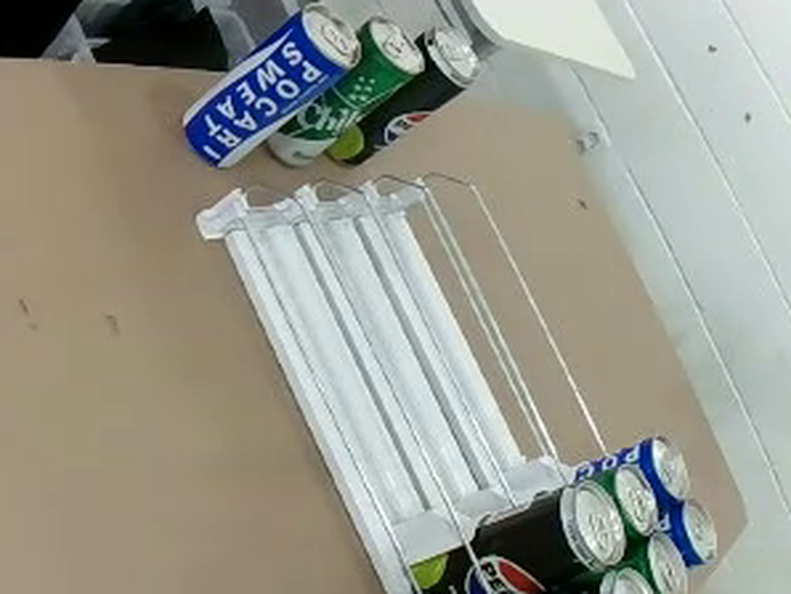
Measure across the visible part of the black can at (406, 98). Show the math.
True span ≈ 14.4 cm
Edge pixels: (342, 163), (468, 37)
Apparent span = √((468 - 342)² + (163 - 37)²) = 178 px
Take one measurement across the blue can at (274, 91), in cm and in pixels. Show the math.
True span ≈ 4.9 cm
Edge pixels: (246, 60), (294, 113)
Apparent span = √((294 - 246)² + (113 - 60)²) = 72 px
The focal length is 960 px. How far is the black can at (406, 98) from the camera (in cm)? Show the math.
Depth = focal length · true span / apparent span = 960 · 14.4 / 178 = 77.7 cm
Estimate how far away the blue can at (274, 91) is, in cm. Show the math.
Depth = focal length · true span / apparent span = 960 · 4.9 / 72 = 65.3 cm
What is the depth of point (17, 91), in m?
0.554
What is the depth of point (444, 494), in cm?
68.8
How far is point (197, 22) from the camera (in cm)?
201.2
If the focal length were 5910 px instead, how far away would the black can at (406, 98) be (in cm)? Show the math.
Depth = focal length · true span / apparent span = 5910 · 14.4 / 178 = 478.1 cm
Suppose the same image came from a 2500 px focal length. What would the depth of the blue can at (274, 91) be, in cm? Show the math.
Depth = focal length · true span / apparent span = 2500 · 4.9 / 72 = 170.1 cm
